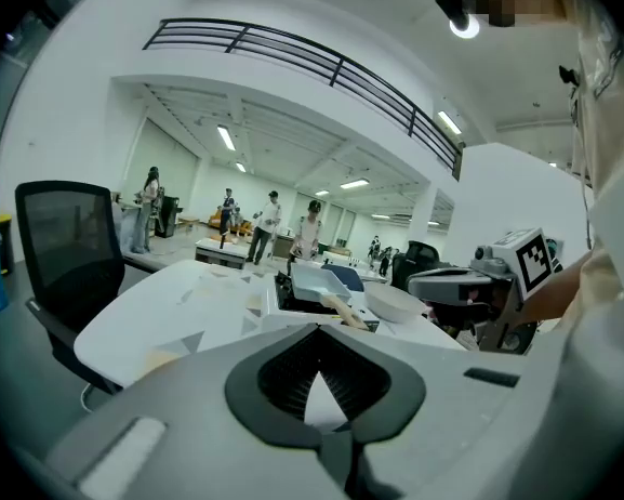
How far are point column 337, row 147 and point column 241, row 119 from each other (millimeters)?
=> 1875mm or so.
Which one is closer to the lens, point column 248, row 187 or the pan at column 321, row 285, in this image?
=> Closer: the pan at column 321, row 285
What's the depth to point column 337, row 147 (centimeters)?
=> 282.8cm from the camera.
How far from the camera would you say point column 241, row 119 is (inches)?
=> 93.0in, roughly.
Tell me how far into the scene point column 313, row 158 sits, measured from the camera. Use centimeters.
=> 373.2cm from the camera.
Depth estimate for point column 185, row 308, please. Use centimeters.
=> It's 36.9cm away.
